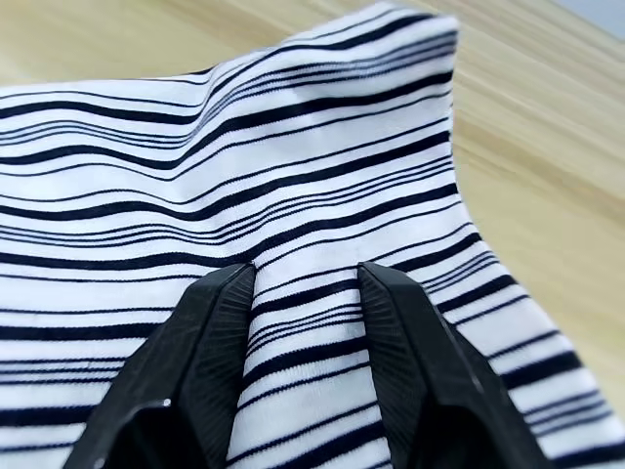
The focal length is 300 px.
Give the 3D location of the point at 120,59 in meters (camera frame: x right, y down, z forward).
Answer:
(-0.084, -0.084, 0.129)

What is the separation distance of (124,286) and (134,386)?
4.7 centimetres

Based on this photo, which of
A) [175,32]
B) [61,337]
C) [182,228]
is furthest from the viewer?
[175,32]

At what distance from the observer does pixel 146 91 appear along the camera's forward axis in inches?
4.83

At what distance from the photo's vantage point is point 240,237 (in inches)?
4.09

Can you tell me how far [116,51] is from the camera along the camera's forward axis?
0.433 ft

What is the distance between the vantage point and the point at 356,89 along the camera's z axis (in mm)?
114

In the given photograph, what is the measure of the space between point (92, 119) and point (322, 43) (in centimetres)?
9.3

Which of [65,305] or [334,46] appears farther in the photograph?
[334,46]

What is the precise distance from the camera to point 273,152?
0.11m

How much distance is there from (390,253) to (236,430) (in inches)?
2.79

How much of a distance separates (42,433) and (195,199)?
0.08 metres

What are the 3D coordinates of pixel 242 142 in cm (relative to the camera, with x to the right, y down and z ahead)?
(-2.7, -4.1, 11.3)

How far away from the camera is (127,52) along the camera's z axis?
13.3cm

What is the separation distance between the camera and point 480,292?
0.10 m

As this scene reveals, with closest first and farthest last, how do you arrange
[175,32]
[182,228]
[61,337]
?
1. [61,337]
2. [182,228]
3. [175,32]

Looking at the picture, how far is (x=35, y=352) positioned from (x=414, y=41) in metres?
0.15

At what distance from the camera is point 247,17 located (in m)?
0.18

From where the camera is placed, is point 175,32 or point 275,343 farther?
point 175,32

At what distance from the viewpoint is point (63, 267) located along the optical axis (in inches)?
3.62

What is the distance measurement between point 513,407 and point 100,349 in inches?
3.91

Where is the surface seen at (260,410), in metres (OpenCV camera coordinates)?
(-0.014, 0.041, 0.076)

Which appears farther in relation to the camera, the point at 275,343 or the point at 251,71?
the point at 251,71
